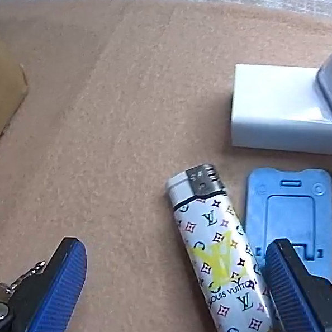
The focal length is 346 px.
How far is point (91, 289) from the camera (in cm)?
13.9
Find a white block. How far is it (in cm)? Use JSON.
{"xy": [279, 116], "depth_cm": 13.4}
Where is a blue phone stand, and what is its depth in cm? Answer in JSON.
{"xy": [291, 220], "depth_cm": 13.2}
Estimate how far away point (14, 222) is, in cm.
16.0
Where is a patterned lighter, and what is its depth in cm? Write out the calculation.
Position in the image: (223, 270)
Endpoints: (195, 275), (252, 253)
Size in pixels = √((252 - 195)² + (275 - 253)²) = 61 px
True size ≈ 2.2 cm
Distance from the camera = focal length · true size / size in pixels = 346 · 2.2 / 61 = 12.5 cm
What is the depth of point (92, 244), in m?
0.15
